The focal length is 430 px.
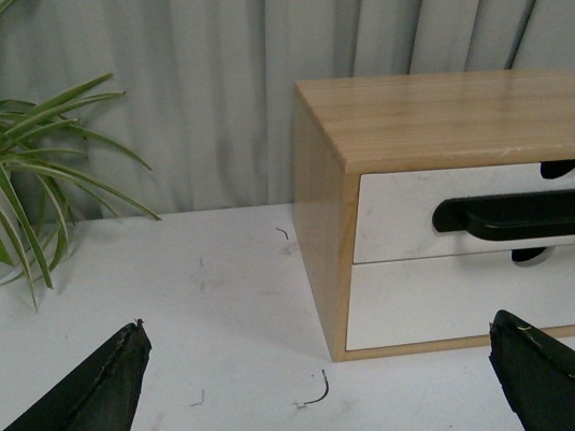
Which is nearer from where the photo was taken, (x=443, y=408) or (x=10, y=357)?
(x=443, y=408)

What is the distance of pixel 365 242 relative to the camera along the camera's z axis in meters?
0.333

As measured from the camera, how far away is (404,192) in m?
0.316

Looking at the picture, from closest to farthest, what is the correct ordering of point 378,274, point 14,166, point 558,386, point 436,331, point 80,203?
point 558,386 < point 378,274 < point 436,331 < point 14,166 < point 80,203

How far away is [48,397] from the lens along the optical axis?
71mm

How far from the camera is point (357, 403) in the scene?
1.194 feet

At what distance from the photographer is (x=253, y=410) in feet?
1.173

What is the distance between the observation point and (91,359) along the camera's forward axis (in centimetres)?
8.1

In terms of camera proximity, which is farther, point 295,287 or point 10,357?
point 295,287

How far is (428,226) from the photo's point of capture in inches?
13.14

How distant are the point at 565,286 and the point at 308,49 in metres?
0.386

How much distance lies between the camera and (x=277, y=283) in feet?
1.659

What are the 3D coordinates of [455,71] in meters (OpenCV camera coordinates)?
(0.222, -0.191, 0.581)

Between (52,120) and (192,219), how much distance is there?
228 millimetres

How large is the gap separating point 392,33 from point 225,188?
309mm

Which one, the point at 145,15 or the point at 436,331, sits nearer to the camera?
the point at 436,331

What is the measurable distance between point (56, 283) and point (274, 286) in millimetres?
265

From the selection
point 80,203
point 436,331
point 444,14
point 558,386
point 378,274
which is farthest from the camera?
point 80,203

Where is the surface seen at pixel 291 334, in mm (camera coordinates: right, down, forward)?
(4, 121, 433)

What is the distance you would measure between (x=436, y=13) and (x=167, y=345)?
50.2 centimetres

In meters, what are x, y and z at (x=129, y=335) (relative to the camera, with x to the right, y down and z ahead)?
(-0.034, 0.026, 0.089)

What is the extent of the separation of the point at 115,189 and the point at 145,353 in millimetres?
530

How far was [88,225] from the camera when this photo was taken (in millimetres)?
623
